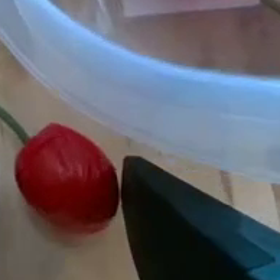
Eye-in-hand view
- is the small red cherry at (67, 178) further away than 40 millimetres from cam
True or false?
- true
- Need the farther of pixel (67, 179) and pixel (180, 84) from the camera.
- pixel (67, 179)
- Pixel (114, 217) or the tupperware wall at (172, 110), which one's closer?
- the tupperware wall at (172, 110)
